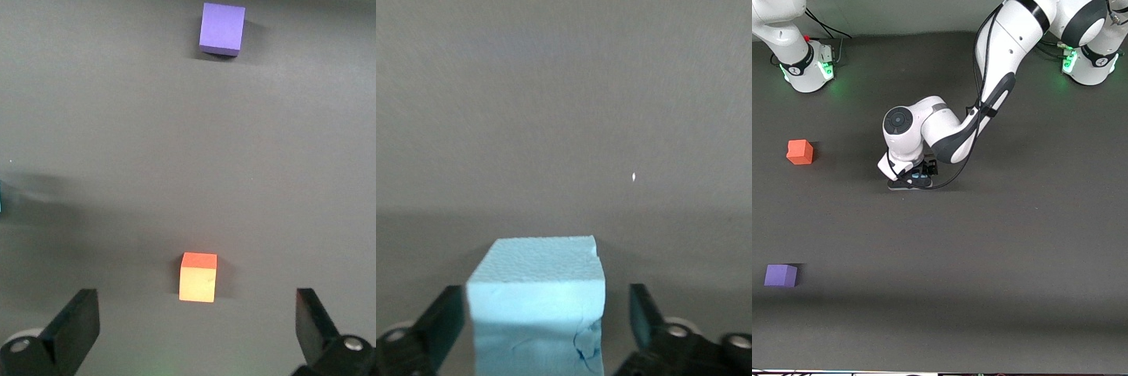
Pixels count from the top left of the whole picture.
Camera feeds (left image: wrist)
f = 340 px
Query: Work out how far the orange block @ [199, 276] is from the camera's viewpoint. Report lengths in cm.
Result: 57.1
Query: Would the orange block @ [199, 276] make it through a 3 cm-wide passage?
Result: no
